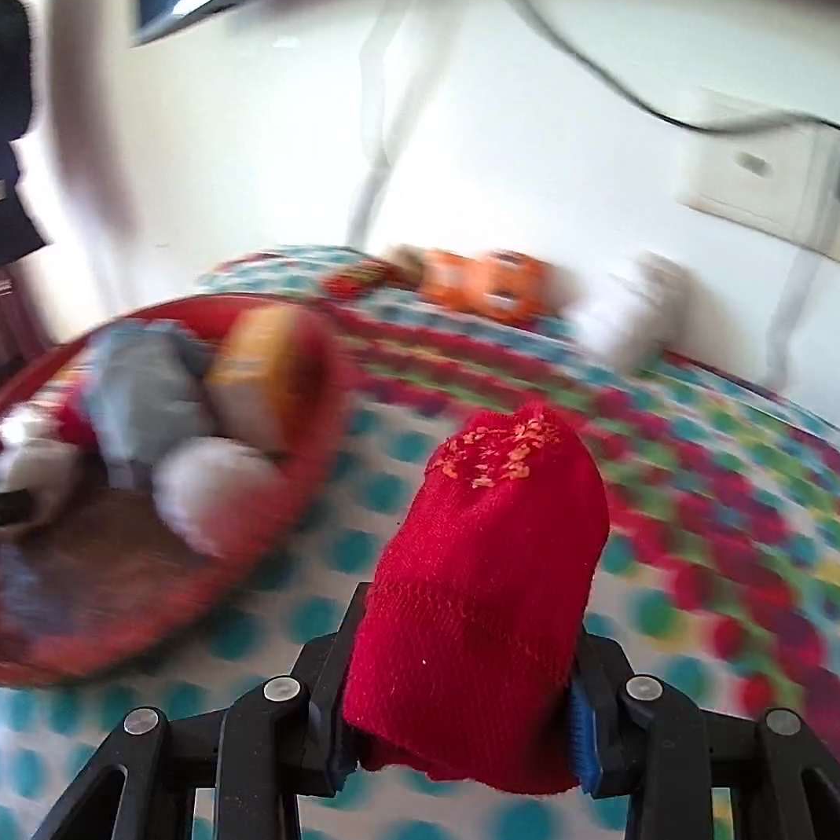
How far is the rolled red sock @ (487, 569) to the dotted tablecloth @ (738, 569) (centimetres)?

roughly 17.8 cm

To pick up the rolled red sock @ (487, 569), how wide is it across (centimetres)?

About 4.2 cm, judging by the image.

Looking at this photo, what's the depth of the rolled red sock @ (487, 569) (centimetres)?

It's 8.5 cm away.

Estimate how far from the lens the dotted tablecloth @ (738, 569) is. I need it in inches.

Maybe 8.0 in.

